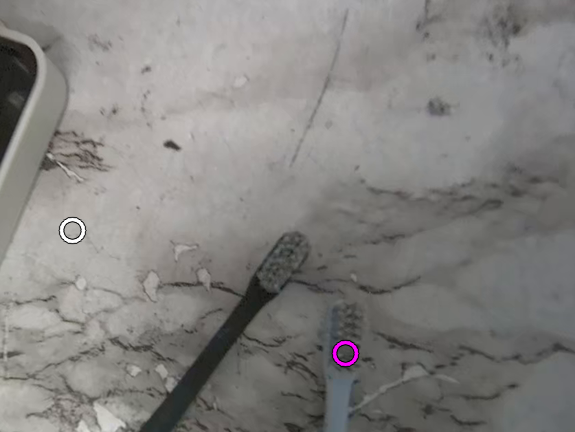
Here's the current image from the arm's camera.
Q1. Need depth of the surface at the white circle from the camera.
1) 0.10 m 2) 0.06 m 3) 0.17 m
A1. 3

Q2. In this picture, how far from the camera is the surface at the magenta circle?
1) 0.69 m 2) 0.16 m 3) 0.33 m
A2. 2

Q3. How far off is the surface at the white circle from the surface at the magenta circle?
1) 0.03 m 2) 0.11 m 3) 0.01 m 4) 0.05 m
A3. 2

